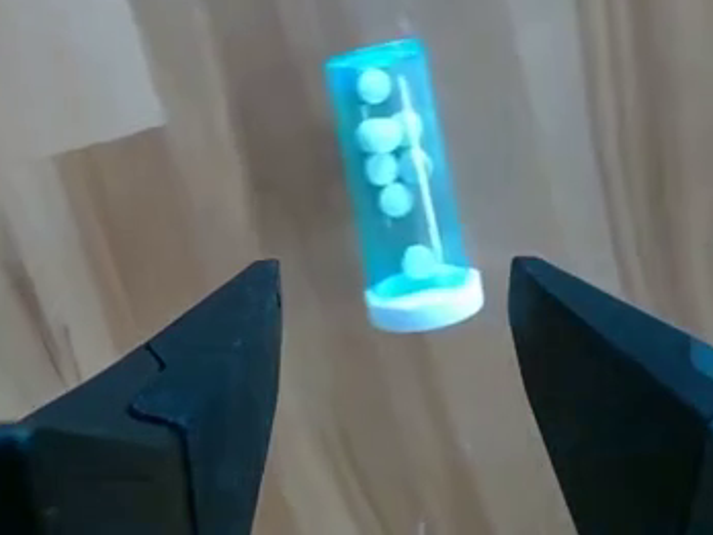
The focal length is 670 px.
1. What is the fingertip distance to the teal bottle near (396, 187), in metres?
0.060
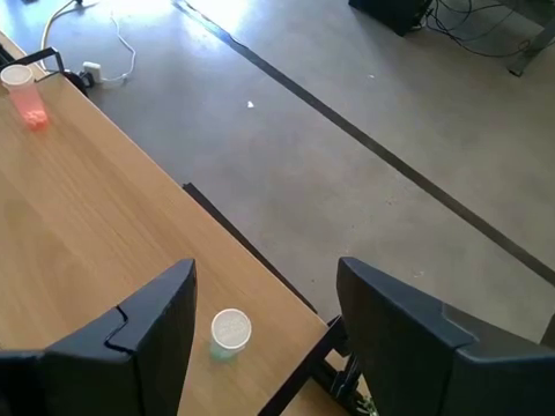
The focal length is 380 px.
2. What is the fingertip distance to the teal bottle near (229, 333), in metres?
0.150
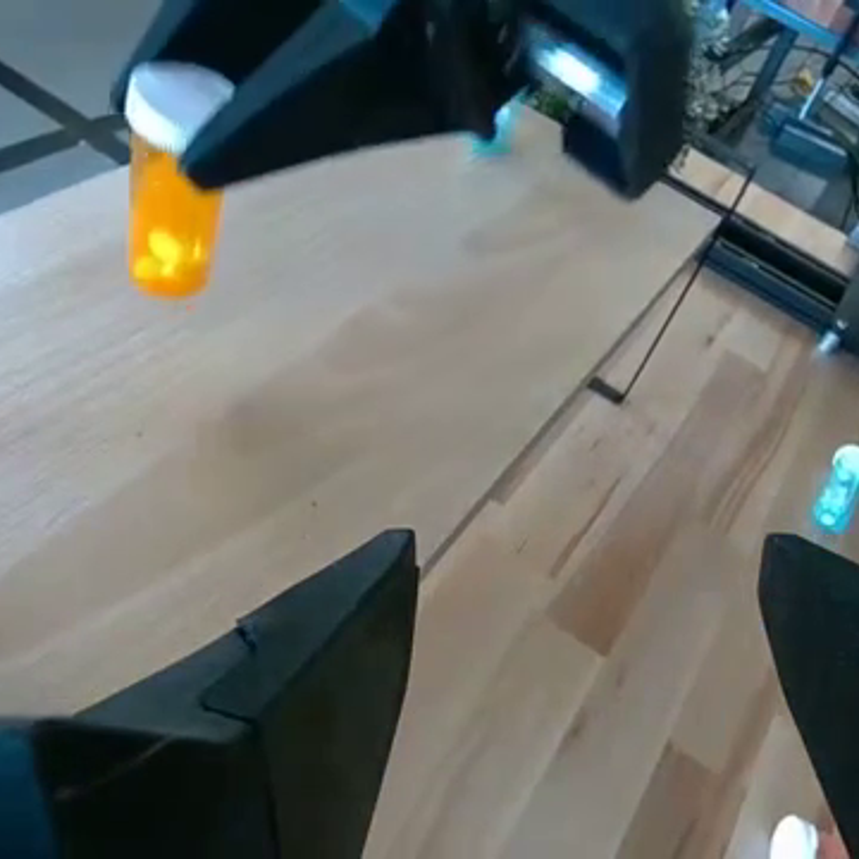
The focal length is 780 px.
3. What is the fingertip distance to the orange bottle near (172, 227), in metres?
0.160
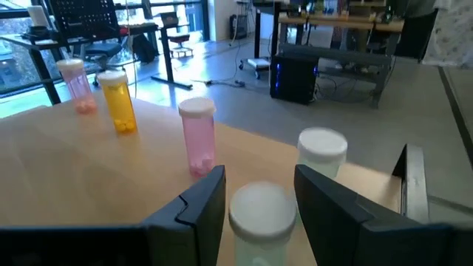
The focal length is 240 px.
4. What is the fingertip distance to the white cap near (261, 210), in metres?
0.023
